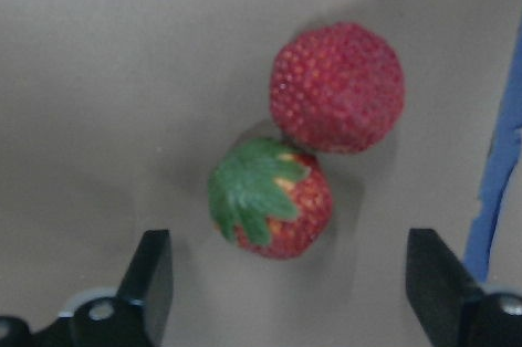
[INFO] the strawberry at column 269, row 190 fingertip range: 4.2 cm
